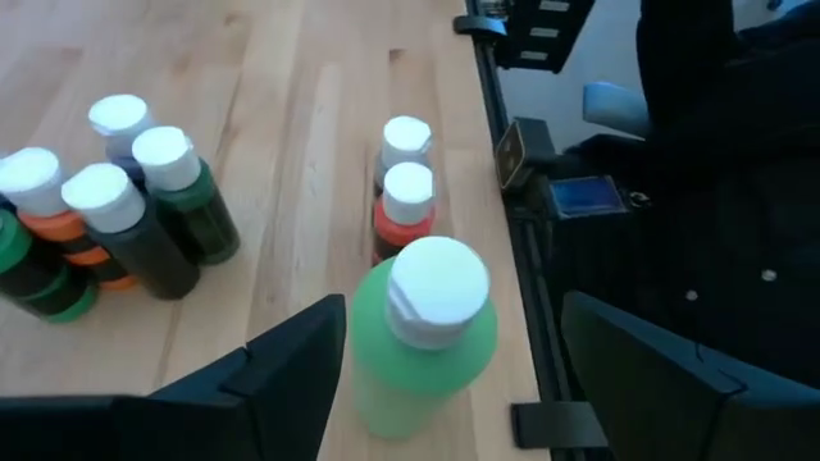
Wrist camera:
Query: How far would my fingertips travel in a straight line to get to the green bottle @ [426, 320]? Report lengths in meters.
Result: About 0.008 m straight-line.
